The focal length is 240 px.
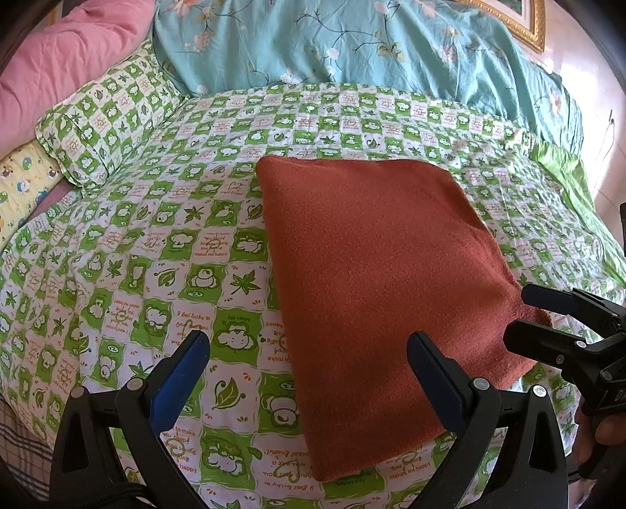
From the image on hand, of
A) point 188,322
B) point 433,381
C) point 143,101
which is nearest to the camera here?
point 433,381

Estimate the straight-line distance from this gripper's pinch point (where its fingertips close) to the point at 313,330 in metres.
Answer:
0.02

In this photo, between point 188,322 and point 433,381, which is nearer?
point 433,381

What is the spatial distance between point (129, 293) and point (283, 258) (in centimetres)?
16.2

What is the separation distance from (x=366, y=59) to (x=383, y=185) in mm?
397

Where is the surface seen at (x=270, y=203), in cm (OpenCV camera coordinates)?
(-3.3, -5.3, 21.0)

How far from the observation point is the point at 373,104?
16.71 inches

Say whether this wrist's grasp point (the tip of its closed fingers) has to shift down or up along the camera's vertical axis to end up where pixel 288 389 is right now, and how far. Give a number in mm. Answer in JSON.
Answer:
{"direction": "down", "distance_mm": 54}

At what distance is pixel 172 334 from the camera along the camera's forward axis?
0.17 meters

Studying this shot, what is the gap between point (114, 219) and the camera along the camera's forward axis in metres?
0.26

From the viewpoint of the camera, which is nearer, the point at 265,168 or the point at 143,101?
the point at 265,168

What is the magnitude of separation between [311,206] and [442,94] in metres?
0.55

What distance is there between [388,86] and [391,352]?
0.58 metres

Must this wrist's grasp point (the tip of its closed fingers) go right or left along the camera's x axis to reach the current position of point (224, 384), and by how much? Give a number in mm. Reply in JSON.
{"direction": "left", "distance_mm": 60}

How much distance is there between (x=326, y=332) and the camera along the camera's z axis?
0.15 meters

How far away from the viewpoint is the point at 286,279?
0.17 metres

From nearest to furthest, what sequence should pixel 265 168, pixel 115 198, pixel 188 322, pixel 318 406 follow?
1. pixel 318 406
2. pixel 188 322
3. pixel 265 168
4. pixel 115 198

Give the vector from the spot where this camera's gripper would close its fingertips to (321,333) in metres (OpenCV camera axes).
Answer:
(0.008, 0.009, 0.016)

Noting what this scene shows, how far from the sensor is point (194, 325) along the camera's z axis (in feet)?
0.59

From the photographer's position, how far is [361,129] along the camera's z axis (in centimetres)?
38.8

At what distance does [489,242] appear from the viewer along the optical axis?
20.1 centimetres

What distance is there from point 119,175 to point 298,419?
1.579ft

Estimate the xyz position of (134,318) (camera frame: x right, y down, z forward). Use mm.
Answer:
(-160, 50, 176)

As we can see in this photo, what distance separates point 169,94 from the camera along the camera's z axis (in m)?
0.40

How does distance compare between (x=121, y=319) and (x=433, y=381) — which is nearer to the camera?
(x=433, y=381)

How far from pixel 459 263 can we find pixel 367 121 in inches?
13.66

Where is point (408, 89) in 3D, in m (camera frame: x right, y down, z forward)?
(0.242, -0.417, 0.434)
